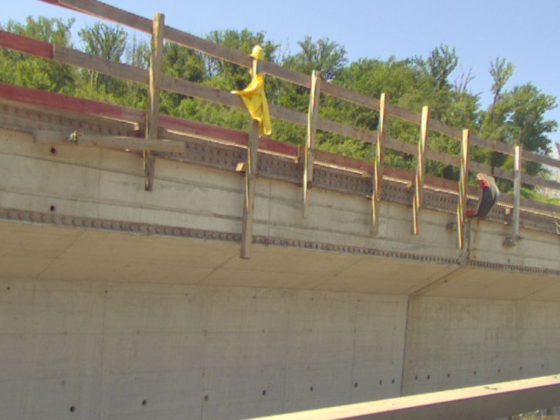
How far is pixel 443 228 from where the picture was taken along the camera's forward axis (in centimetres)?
1301

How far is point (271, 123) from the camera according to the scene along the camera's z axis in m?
9.46

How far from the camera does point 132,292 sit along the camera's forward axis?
9.38 m

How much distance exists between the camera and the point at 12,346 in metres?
8.09

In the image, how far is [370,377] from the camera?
13.2 metres

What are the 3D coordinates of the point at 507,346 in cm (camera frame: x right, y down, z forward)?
(495, 293, 1711)

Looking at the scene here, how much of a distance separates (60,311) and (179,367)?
6.74 feet

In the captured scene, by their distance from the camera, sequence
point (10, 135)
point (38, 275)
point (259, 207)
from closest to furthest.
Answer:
point (10, 135) → point (38, 275) → point (259, 207)

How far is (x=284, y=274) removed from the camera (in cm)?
1113

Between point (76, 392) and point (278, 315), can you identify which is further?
point (278, 315)

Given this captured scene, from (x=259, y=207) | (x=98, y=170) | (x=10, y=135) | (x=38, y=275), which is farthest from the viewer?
(x=259, y=207)

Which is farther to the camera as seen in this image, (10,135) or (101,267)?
(101,267)

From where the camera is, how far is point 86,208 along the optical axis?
7702mm

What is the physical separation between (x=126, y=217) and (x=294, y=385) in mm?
4763

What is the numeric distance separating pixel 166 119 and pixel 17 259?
7.25 ft

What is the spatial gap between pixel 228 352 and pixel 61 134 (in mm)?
4534

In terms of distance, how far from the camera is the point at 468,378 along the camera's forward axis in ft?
51.7

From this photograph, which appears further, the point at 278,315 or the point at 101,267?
the point at 278,315

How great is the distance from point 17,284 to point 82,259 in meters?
0.79

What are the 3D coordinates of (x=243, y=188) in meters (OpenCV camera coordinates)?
(-0.47, -0.25, 9.46)

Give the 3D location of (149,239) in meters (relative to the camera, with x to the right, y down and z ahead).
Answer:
(-1.51, 0.32, 8.52)

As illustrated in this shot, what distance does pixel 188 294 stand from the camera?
10.1 metres

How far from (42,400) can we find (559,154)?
11912 mm
